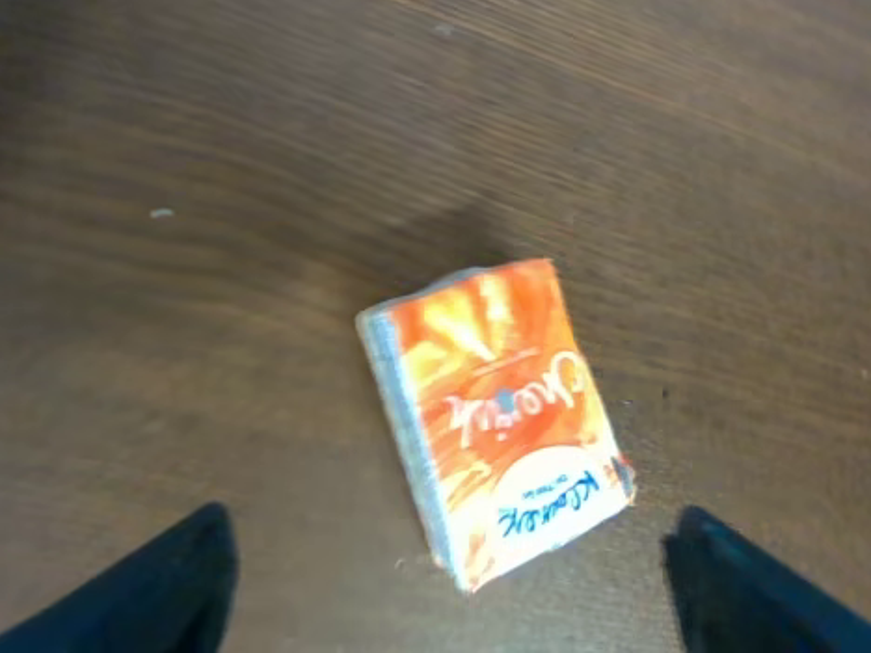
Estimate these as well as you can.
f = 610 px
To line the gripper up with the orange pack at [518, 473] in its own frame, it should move 2 centimetres to the right and 3 centimetres down.
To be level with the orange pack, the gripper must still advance 5 centimetres.
